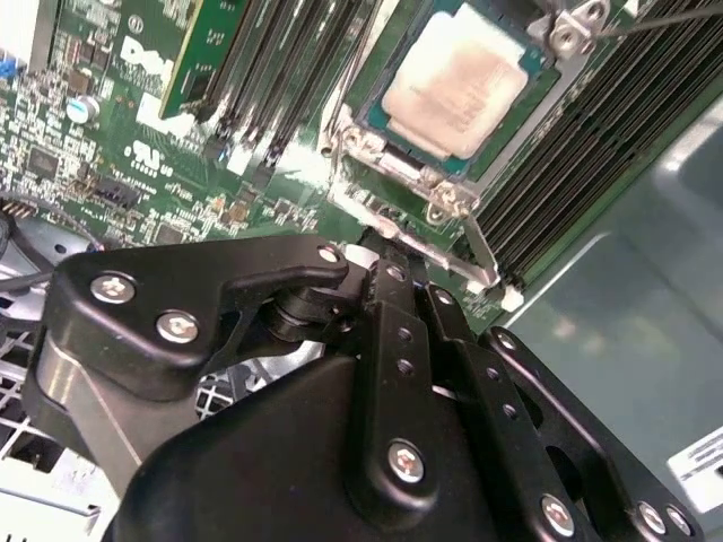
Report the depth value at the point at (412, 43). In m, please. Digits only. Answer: 0.155
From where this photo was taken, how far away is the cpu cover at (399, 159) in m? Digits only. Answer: 0.182
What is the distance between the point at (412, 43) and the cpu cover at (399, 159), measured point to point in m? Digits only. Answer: 0.043
